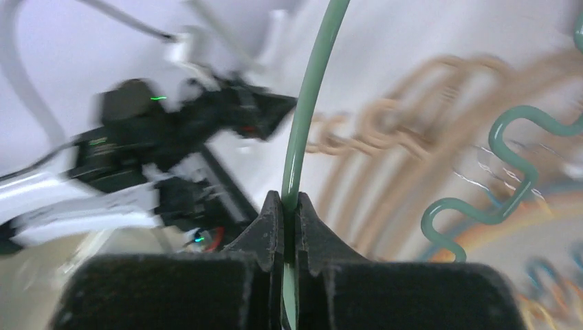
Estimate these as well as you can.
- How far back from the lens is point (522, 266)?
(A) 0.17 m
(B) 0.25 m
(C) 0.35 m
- (C) 0.35 m
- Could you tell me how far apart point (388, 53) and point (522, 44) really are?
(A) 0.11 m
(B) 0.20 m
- (B) 0.20 m
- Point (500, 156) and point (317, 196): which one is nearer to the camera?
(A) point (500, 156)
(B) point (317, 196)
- (A) point (500, 156)
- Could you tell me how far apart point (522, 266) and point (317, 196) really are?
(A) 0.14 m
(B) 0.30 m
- (B) 0.30 m
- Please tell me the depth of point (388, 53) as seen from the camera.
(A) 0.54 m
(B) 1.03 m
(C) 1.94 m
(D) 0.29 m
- (A) 0.54 m
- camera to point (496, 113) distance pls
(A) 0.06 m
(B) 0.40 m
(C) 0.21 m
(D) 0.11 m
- (B) 0.40 m
